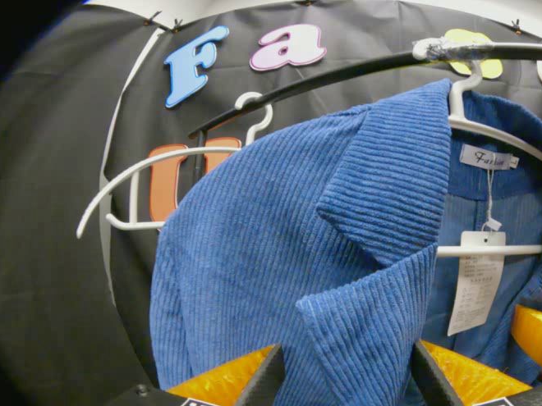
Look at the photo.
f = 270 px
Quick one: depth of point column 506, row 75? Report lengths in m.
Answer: 0.430 meters
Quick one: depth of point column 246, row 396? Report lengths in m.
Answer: 0.075 meters
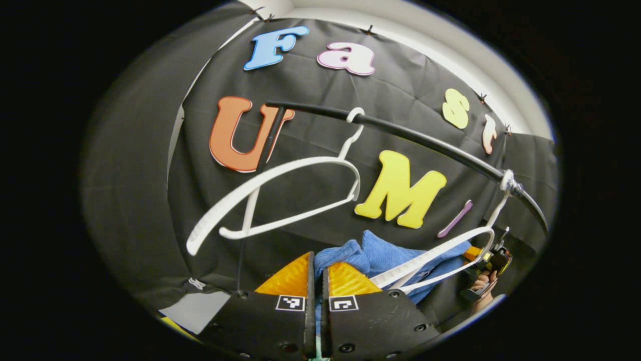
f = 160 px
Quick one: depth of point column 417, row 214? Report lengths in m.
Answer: 0.527 meters
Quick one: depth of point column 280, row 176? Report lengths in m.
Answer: 0.488 meters
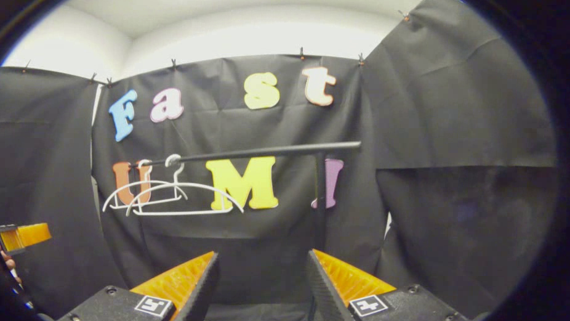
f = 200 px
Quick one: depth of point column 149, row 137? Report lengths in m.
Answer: 0.874 meters
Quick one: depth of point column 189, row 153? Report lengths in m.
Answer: 0.894 meters
